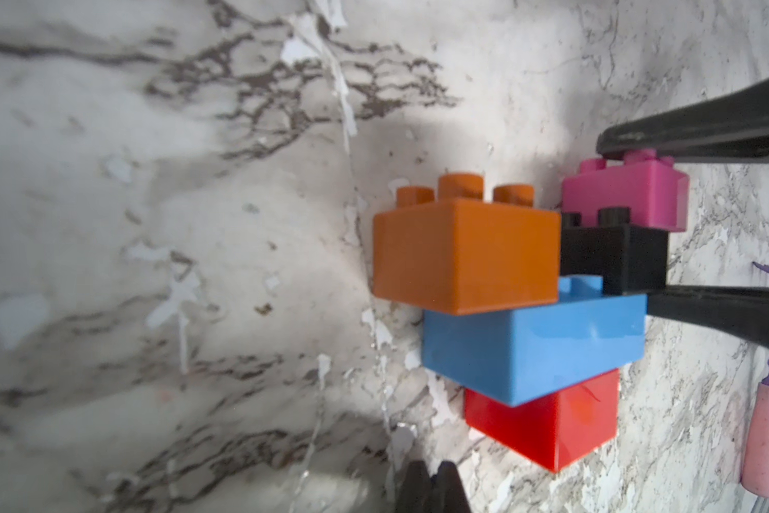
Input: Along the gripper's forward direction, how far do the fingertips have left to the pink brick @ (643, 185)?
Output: Close to 1.4 inches.
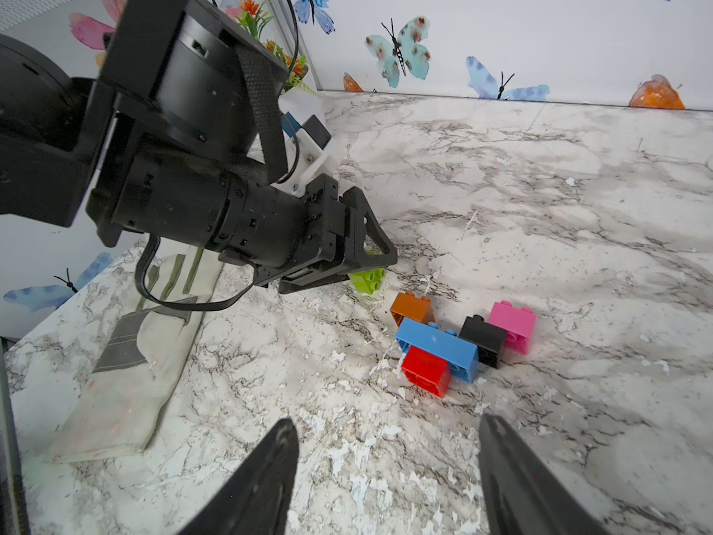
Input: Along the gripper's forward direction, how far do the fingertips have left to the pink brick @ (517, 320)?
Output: Close to 5.0 inches.
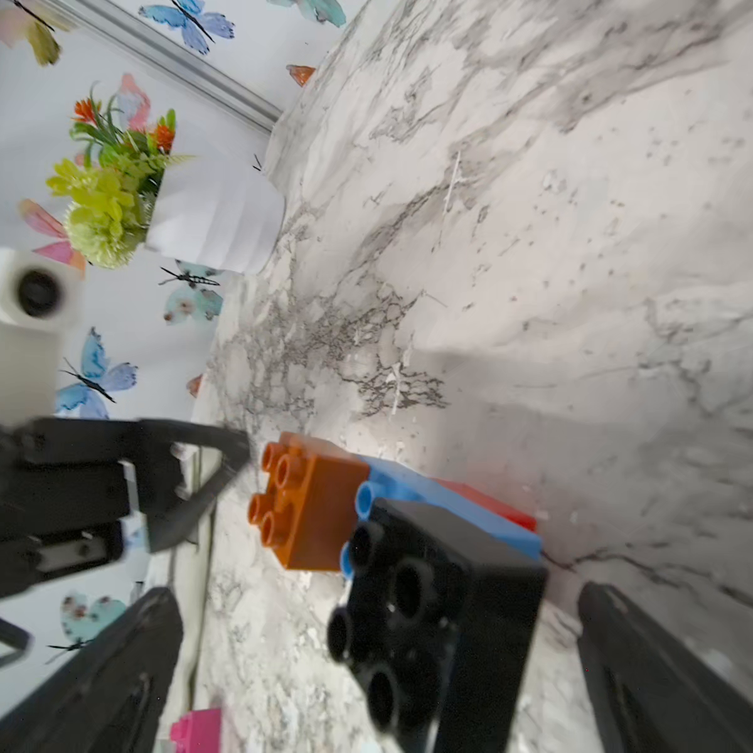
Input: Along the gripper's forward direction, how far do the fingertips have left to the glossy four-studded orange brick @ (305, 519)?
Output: Close to 1.0 inches.
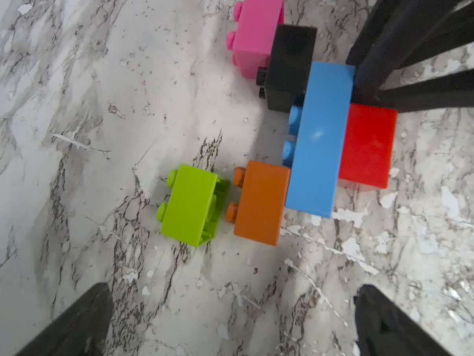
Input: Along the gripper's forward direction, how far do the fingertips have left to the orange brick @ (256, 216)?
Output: Close to 1.1 inches.
